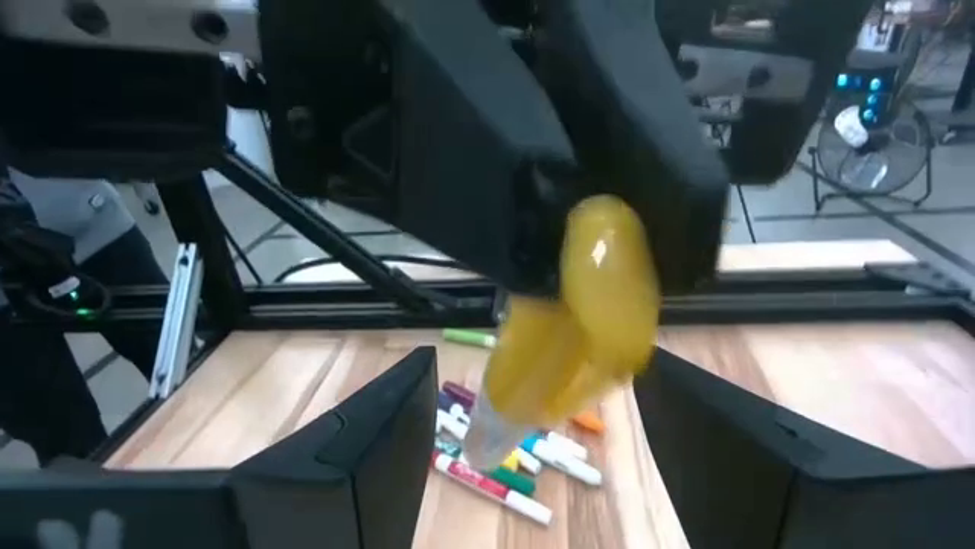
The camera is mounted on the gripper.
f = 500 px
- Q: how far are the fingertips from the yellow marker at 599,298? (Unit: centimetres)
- 6.4 centimetres
